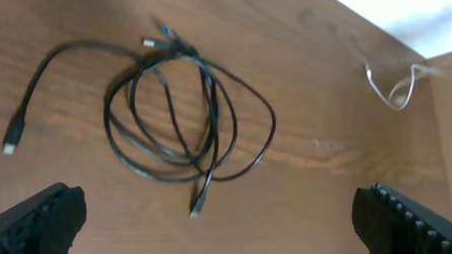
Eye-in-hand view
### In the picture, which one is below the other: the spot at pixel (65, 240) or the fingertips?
the spot at pixel (65, 240)

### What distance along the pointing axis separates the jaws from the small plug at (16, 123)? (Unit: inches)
6.2

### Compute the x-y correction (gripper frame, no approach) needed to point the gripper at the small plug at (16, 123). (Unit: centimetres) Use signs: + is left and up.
[17.0, -7.4]

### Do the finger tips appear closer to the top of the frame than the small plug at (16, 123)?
no

